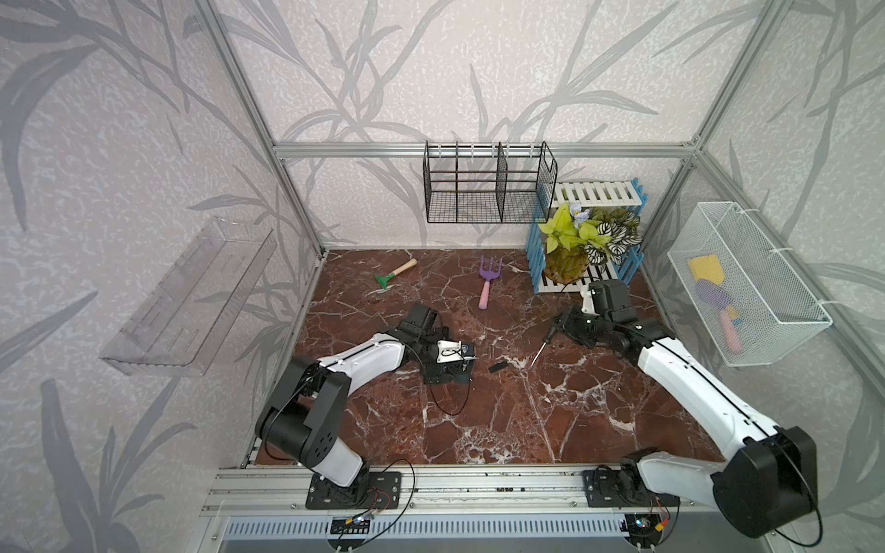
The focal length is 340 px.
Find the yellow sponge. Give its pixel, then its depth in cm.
(710, 270), 86.0 cm
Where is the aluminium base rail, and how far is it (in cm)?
(261, 491), 76.4 cm
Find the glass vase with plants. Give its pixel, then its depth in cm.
(578, 239), 92.2 cm
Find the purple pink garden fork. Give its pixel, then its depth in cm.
(489, 274), 115.5 cm
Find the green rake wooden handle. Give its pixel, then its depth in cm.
(382, 280), 113.3 cm
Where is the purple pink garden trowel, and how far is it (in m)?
(707, 290), 0.894 m
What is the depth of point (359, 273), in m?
1.162
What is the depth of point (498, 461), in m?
0.791
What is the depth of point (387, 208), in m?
1.142
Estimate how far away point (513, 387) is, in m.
0.909
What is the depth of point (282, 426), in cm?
45.5
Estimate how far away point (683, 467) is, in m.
0.549
